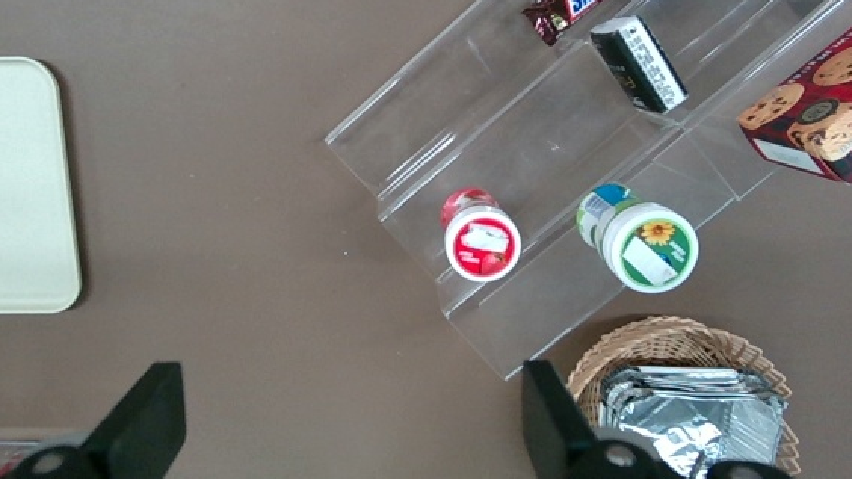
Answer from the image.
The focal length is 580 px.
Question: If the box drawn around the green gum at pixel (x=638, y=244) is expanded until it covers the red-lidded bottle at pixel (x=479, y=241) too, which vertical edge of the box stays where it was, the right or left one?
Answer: Right

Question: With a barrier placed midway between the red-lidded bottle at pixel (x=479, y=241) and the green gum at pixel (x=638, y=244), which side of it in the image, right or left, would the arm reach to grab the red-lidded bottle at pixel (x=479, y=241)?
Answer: Left

